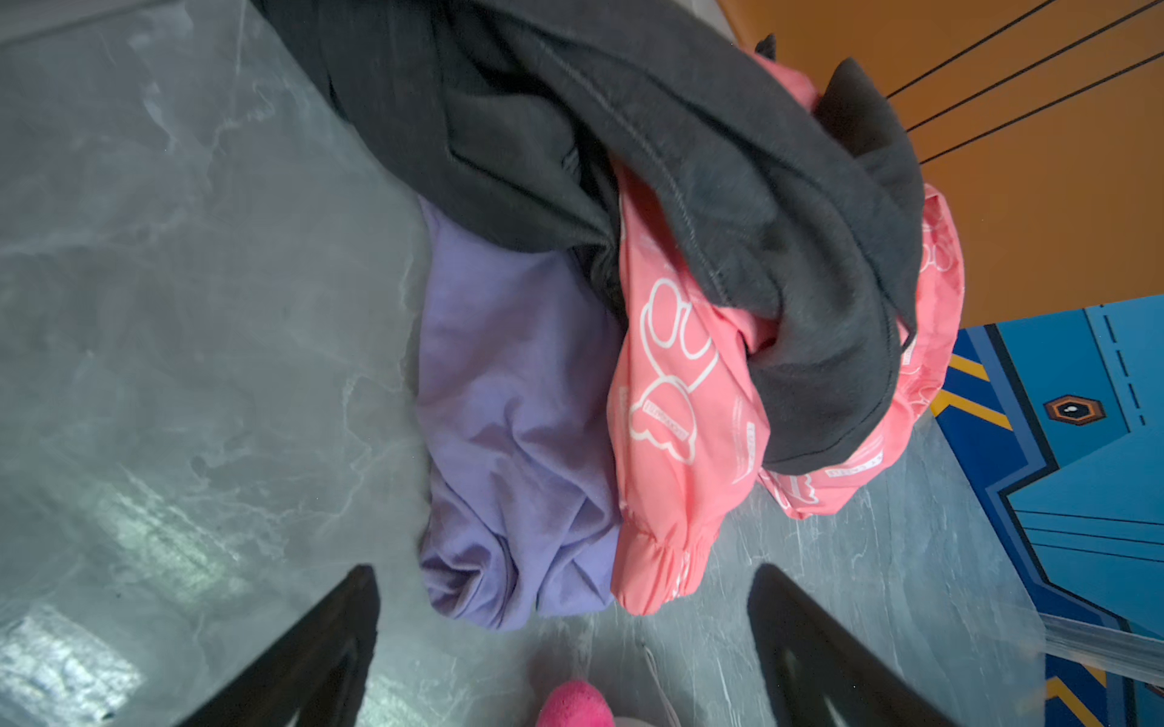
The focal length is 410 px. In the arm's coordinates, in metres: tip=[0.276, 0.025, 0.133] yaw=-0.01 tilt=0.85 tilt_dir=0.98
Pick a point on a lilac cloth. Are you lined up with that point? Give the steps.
Lilac cloth: pixel (519, 331)
Spot straight below the gripper: (448, 531)
Error right in the picture ≈ 0.021 m
Error up in the picture ≈ 0.080 m
Picture right, in the arm's axes = (cos(yaw), sin(yaw)) = (cos(-0.01), sin(-0.01)) = (1.000, -0.010)
Picture up, in the arm's axes = (-sin(yaw), cos(yaw)) = (0.010, 1.000)
Move = error right × picture right + error up × picture up = 0.021 × (1.000, -0.010) + 0.080 × (0.010, 1.000) = (0.022, 0.080) m
New position = tip + move = (0.276, 0.025) + (0.022, 0.080) = (0.298, 0.105) m
Length of the move = √(0.022² + 0.080²) = 0.083 m
Lined up (within 0.02 m)? 0.083 ≥ 0.02, so no
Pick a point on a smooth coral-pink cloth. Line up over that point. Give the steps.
Smooth coral-pink cloth: pixel (685, 410)
Spot straight below the gripper: (448, 531)
Error right in the picture ≈ 0.065 m
Error up in the picture ≈ 0.044 m
Picture right, in the arm's axes = (cos(yaw), sin(yaw)) = (cos(-0.01), sin(-0.01)) = (1.000, -0.010)
Picture up, in the arm's axes = (-sin(yaw), cos(yaw)) = (0.010, 1.000)
Move = error right × picture right + error up × picture up = 0.065 × (1.000, -0.010) + 0.044 × (0.010, 1.000) = (0.065, 0.043) m
New position = tip + move = (0.276, 0.025) + (0.065, 0.043) = (0.341, 0.068) m
Length of the move = √(0.065² + 0.043²) = 0.078 m
Lined up before the move (within 0.02 m)? 0.078 ≥ 0.02, so no
